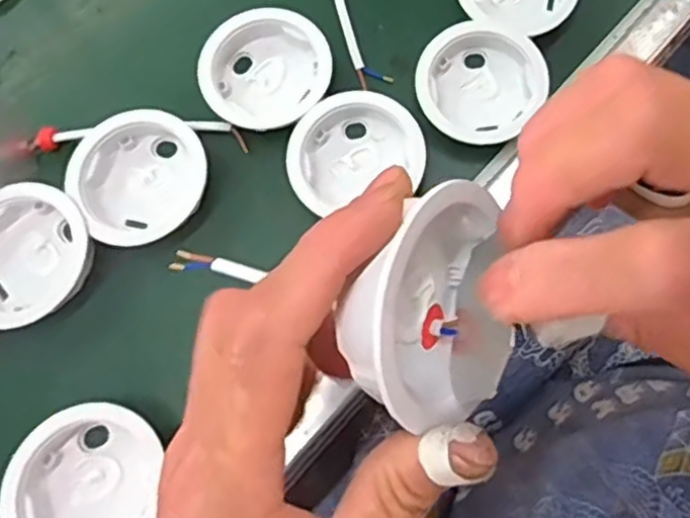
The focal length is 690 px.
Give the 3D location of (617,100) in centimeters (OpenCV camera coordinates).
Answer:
(6.5, -3.8, 15.3)

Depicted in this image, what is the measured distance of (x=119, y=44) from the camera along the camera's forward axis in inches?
16.93

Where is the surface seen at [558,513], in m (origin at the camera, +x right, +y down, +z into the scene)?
(0.123, 0.138, 0.408)

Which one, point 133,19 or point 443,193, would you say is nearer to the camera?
point 443,193

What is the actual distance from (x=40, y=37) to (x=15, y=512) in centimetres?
26.2

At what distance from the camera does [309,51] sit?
39.9cm

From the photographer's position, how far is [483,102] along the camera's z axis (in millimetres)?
386

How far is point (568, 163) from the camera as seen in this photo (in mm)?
162

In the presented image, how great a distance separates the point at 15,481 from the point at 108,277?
10.2 cm

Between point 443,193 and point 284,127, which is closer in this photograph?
point 443,193

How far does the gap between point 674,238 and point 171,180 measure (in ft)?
1.022

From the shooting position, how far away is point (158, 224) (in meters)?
0.398

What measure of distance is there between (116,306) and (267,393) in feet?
0.837

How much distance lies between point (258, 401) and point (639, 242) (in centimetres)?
9.9

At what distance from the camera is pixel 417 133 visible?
0.370m

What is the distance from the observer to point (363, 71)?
401 millimetres

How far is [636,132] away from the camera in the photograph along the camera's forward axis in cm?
14.9

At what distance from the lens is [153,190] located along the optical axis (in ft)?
1.326

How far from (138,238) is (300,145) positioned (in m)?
0.099

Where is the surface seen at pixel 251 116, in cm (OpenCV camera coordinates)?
(-5.1, -8.3, 39.3)
